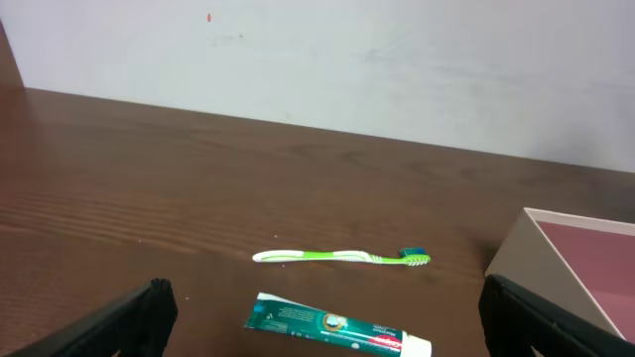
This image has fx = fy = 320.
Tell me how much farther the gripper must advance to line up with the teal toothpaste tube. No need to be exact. 0.11 meters
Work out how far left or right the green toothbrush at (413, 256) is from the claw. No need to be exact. Right 0.10 meters
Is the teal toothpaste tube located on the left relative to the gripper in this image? Yes
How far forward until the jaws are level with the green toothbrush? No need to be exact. 0.21 meters
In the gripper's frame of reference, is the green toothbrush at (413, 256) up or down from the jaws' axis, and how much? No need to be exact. Down 0.16 meters
